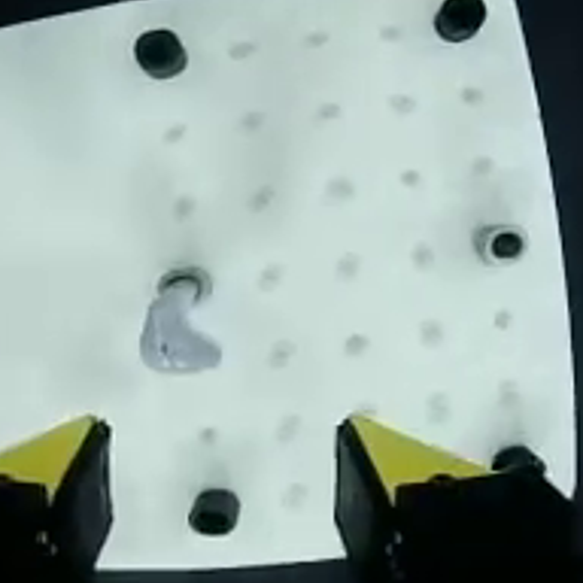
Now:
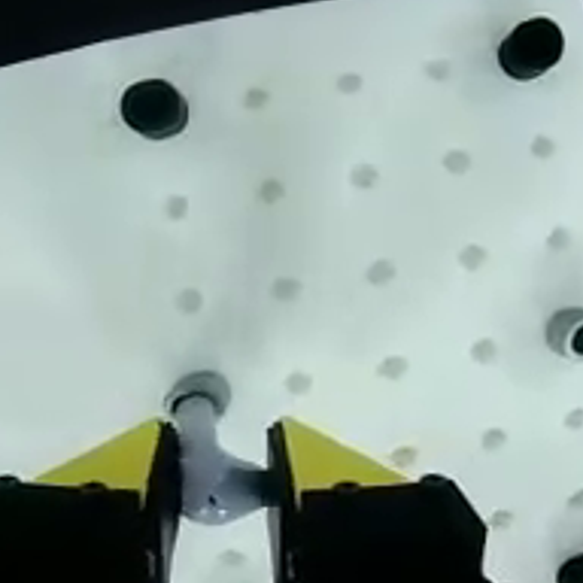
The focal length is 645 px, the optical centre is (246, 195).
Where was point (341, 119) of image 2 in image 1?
[311, 67]
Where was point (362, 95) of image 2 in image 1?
[328, 49]
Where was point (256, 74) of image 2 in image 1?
[243, 29]
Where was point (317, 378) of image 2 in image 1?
[285, 274]
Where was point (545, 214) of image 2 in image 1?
[472, 147]
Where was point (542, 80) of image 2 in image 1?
[470, 42]
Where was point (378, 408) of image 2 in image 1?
[336, 301]
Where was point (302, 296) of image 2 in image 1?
[275, 206]
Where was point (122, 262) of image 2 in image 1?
[129, 177]
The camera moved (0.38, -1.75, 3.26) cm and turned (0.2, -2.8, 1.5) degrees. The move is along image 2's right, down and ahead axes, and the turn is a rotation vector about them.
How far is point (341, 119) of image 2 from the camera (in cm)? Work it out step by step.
Match in image 1: (311, 67)
Lens distortion: small
With the camera's turn undone = (311, 67) rotated by (-0.2, 2.8, -1.5) degrees = (340, 66)
Parallax in y = 66 − 119 = -53 px
Pixels from centre = 66 − 195 = -129 px
Depth = (focal length × move down − pixels from centre × move ahead) / parallax = (645 × (-1.75) − (-129) × 3.26) / (-53) = (-1128.75 − (-420.54)) / (-53) = -708.21 / (-53) = 13.4 cm
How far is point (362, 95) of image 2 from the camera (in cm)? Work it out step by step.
Match in image 1: (328, 49)
Lens distortion: small
With the camera's turn undone = (328, 49) rotated by (-0.2, 2.8, -1.5) degrees = (356, 48)
Parallax in y = 48 − 95 = -47 px
Pixels from centre = 48 − 195 = -147 px
Depth = (focal length × move down − pixels from centre × move ahead) / parallax = (645 × (-1.75) − (-147) × 3.26) / (-47) = (-1128.75 − (-479.22)) / (-47) = -649.53 / (-47) = 13.8 cm
